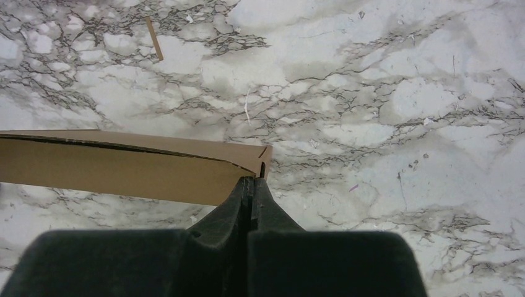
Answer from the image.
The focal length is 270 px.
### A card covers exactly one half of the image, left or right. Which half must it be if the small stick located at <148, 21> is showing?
right

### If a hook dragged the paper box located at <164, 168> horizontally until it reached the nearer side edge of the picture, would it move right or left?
left

